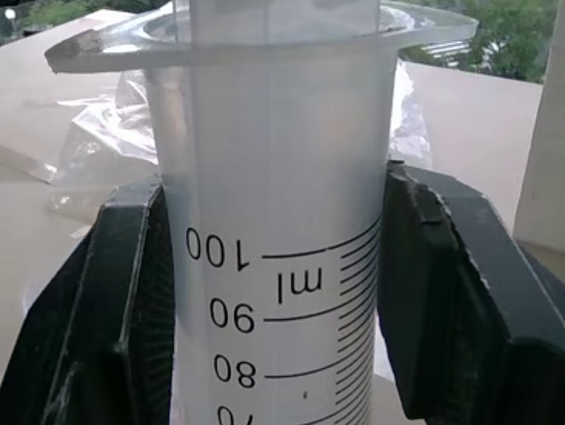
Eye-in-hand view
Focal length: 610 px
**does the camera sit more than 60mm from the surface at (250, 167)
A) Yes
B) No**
A

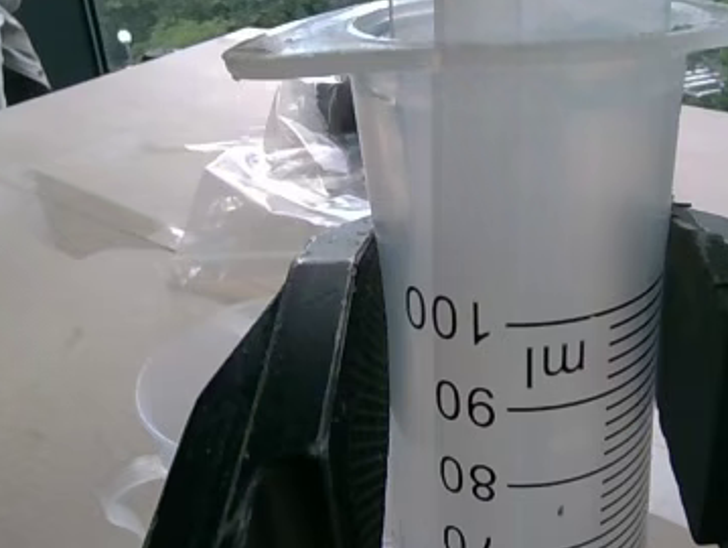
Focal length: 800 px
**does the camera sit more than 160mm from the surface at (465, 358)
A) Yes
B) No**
B

